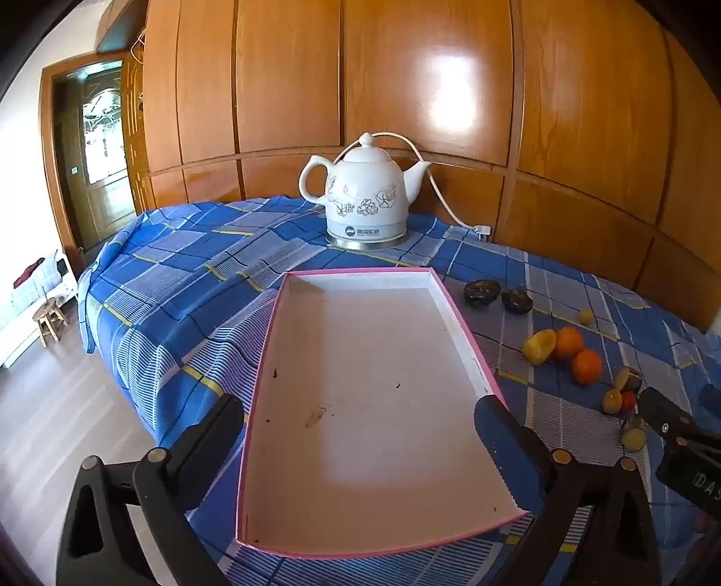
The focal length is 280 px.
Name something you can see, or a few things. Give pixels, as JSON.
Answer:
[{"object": "shallow pink-edged tray", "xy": [460, 311]}]

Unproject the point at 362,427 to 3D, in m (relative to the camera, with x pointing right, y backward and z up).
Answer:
(0.003, -0.201, -0.087)

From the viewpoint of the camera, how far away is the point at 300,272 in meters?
0.337

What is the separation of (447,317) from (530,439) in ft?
0.749

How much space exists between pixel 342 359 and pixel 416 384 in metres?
0.072

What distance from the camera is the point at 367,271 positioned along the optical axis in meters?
0.341

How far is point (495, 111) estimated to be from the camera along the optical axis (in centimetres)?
38.0

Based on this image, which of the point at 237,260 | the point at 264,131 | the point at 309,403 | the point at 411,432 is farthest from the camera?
the point at 264,131

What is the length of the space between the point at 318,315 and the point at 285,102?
618 mm

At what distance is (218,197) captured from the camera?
0.838m

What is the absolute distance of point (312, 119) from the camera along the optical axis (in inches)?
21.78

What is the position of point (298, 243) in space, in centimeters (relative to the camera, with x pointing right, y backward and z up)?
(-10.6, -46.9, 12.5)

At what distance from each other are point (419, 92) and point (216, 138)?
26.10 inches

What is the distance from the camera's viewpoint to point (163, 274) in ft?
1.365

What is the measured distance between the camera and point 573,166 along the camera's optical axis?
359mm

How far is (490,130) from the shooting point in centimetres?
40.9

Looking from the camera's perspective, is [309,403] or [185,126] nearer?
[309,403]

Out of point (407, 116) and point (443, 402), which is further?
point (407, 116)
